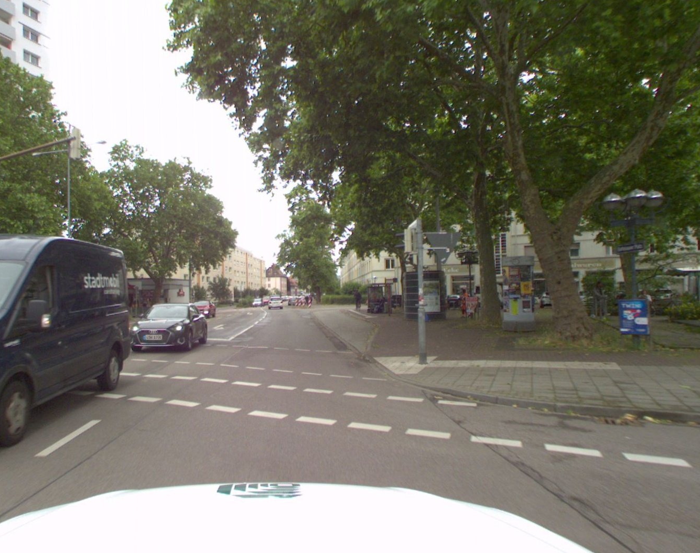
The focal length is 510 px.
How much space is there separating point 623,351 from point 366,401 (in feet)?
28.1

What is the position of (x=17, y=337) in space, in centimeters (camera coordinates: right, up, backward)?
(-354, -63, -482)

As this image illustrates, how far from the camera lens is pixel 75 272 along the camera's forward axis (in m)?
6.62

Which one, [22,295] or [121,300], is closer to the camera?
[22,295]

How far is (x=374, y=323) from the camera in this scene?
32475 mm

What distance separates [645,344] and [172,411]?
1255cm

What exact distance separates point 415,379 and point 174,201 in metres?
45.1

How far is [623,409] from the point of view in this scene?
758cm

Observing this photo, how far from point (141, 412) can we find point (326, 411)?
8.45ft

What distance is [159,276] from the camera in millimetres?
49504

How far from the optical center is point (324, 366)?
1243cm

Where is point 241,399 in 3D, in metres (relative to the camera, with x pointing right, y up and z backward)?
(-1.74, -1.90, -7.72)

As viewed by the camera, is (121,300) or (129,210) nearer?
(121,300)

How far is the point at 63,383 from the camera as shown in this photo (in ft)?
19.4

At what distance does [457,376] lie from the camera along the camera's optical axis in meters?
10.6

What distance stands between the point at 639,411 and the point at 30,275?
27.2ft

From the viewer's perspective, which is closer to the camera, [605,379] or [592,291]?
[605,379]

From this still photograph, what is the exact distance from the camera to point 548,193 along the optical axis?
26.9 meters

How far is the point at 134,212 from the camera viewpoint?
49504 millimetres

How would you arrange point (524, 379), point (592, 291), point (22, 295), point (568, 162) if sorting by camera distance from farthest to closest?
point (592, 291) > point (568, 162) > point (524, 379) > point (22, 295)

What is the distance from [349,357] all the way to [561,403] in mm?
7266

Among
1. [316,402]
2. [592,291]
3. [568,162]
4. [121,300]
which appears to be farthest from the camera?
[592,291]

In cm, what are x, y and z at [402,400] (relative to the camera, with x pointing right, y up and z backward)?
(74, -193, -830)
